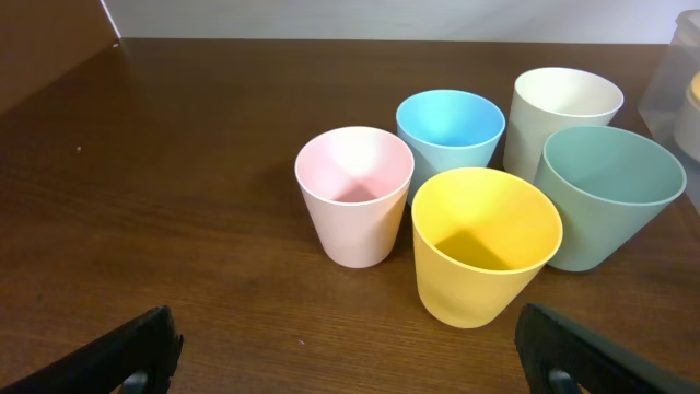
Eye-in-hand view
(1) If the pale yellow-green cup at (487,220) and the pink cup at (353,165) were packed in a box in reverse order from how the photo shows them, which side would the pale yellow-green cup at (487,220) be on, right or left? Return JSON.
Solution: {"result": "left"}
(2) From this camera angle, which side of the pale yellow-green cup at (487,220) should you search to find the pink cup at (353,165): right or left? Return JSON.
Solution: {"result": "left"}
